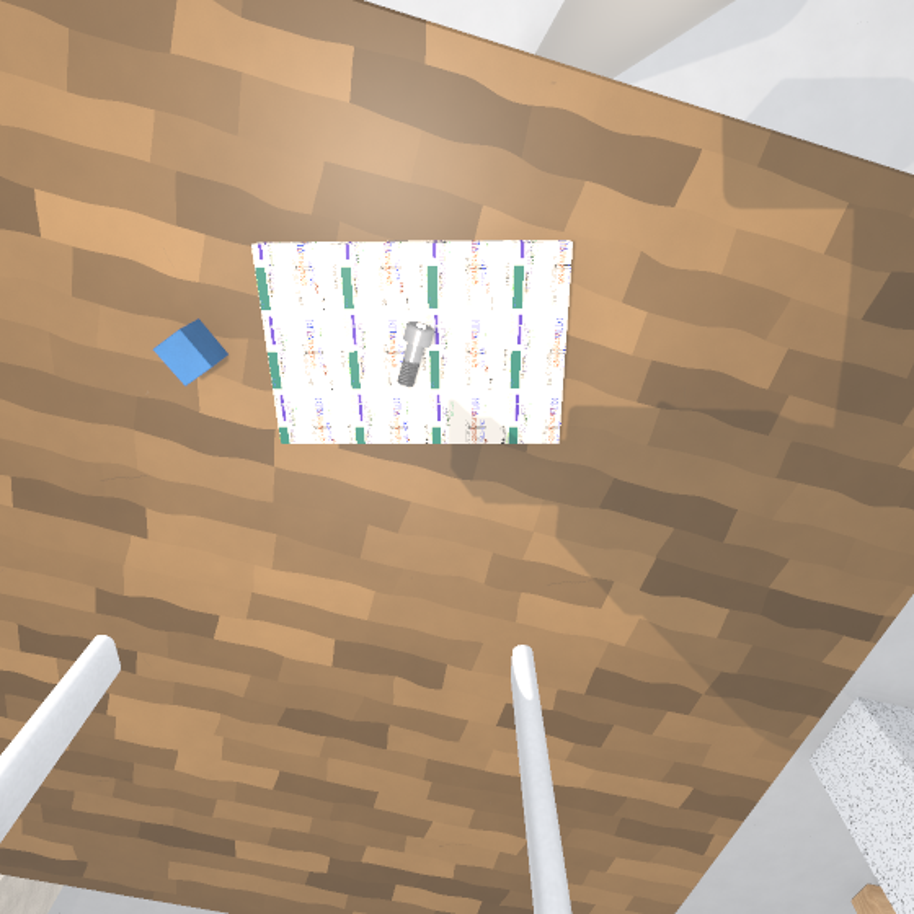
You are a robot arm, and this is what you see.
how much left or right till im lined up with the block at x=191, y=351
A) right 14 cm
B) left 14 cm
B)
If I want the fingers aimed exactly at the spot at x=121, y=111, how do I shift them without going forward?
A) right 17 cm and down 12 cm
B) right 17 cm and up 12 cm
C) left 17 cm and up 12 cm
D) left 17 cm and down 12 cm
C)
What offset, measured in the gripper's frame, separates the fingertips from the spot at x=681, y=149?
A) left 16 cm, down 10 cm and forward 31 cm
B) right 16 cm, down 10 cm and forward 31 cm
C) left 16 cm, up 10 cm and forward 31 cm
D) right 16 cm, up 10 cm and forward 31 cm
D)
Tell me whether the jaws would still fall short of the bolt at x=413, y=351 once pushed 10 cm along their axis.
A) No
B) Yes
B)
